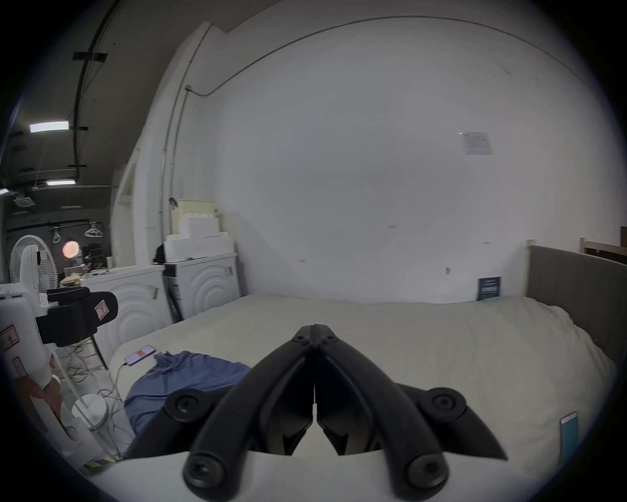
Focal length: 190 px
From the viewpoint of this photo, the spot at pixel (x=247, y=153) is 5.0 feet away.
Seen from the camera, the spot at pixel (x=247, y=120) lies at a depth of 4.9 feet.
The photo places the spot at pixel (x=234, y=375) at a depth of 1.6 feet.
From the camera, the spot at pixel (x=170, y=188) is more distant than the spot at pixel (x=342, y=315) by 2.2 feet.
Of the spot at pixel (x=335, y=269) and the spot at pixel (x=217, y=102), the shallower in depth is the spot at pixel (x=335, y=269).
